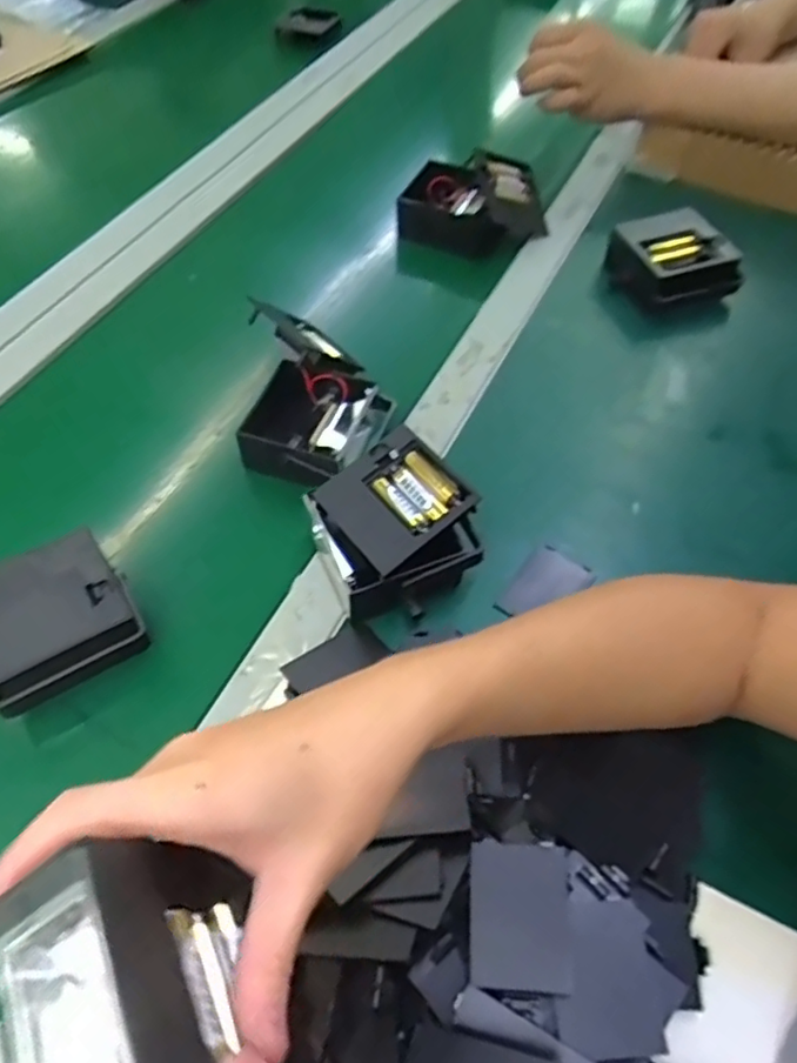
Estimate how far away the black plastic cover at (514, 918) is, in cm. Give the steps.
Edges: (521, 844), (520, 992)
Actual size ≈ 7.0 cm
Apparent size = sqrt((521 - 520)^2 + (992 - 844)^2) = 148 px
Focal length ≈ 720 px
Distance = focal length * actual size / apparent size = 720 * 7.0 / 148 = 34.1 cm
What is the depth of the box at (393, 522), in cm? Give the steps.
Edges: (339, 598), (478, 495)
Actual size ≈ 11.1 cm
Apparent size = sqrt((478 - 339)^2 + (598 - 495)^2) = 173 px
Distance = focal length * actual size / apparent size = 720 * 11.1 / 173 = 46.2 cm
